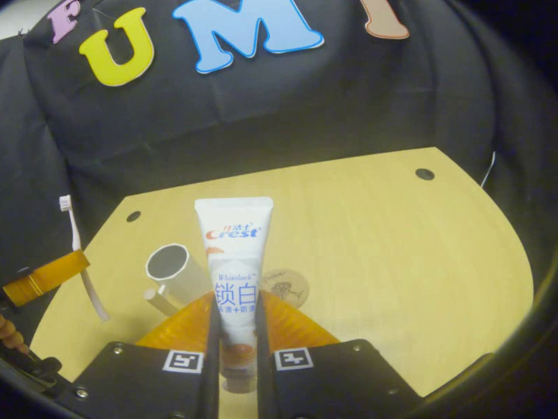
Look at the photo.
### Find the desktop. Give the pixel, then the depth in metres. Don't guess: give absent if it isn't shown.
(381, 257), 0.348 meters

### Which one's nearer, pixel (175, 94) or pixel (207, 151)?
pixel (175, 94)

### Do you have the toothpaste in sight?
yes

